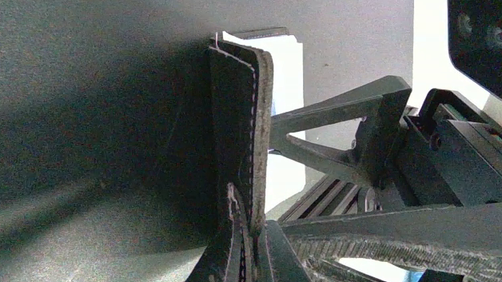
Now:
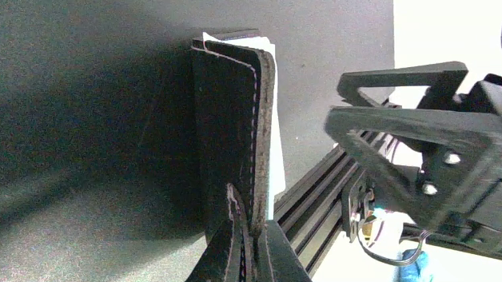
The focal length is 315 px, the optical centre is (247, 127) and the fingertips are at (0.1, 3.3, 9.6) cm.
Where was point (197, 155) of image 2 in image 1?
[214, 155]
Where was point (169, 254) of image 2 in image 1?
[183, 263]
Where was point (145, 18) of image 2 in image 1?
[171, 16]
